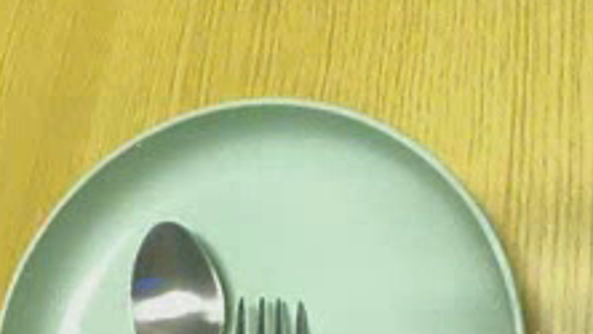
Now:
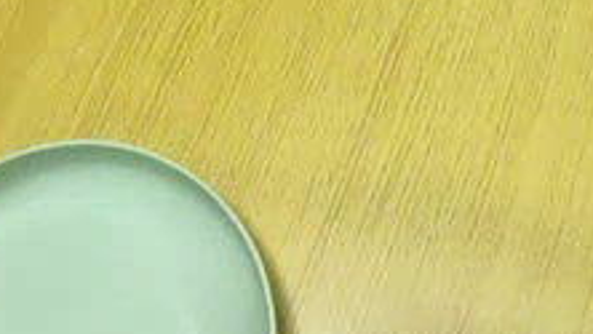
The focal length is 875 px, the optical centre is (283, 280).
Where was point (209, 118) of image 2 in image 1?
[335, 43]
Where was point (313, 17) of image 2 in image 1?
out of view
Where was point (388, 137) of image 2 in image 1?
[558, 2]
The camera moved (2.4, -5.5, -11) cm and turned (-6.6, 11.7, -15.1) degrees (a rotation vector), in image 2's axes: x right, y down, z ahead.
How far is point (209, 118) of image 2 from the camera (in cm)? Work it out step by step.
Match in image 1: (335, 43)
Lens distortion: too large to triangulate
Depth: about 44.4 cm
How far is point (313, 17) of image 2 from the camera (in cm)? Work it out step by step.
Match in image 1: out of view, so can't triangulate
Depth: about 45.1 cm
